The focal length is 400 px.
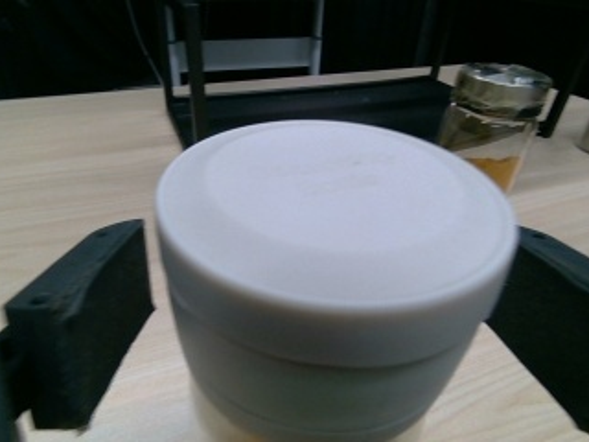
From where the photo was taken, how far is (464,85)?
264 mm

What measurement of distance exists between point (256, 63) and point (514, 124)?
6.292 feet

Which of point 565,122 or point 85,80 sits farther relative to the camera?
point 85,80

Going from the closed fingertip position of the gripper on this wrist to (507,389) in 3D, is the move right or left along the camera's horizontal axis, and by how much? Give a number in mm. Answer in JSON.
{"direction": "right", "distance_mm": 95}

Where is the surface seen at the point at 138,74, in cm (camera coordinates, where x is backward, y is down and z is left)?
(-205.2, -77.1, 82.0)

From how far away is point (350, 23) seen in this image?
2.232 metres

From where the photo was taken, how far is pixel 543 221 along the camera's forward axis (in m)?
0.322

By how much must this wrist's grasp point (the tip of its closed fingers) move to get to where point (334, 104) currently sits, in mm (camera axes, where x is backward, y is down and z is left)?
(-381, -151, -43)

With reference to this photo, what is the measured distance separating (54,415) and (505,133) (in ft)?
0.914

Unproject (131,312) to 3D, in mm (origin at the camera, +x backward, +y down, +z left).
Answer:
(-84, 20, 35)

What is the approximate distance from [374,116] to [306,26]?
5.807ft

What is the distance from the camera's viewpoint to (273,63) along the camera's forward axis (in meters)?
2.032

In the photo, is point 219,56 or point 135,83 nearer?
point 219,56

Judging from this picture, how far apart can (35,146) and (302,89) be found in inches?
12.60

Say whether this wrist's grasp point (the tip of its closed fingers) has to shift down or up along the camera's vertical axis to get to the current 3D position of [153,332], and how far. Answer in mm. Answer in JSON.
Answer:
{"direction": "down", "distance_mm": 52}

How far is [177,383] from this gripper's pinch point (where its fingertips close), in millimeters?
115

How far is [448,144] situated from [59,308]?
0.279 metres

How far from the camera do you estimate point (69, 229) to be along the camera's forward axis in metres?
0.272

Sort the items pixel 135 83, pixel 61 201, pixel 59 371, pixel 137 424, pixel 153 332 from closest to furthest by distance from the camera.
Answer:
pixel 59 371 < pixel 137 424 < pixel 153 332 < pixel 61 201 < pixel 135 83

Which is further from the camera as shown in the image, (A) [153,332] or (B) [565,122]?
(B) [565,122]

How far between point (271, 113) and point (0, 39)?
1354 millimetres

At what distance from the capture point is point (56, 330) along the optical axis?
2.31 inches

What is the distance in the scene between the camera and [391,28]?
7.687ft

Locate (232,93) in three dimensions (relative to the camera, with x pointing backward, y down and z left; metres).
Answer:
(-0.495, -0.160, 0.078)

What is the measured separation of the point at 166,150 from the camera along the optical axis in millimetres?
388

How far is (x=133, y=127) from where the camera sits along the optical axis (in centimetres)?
42.8

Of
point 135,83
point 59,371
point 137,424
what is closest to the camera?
point 59,371
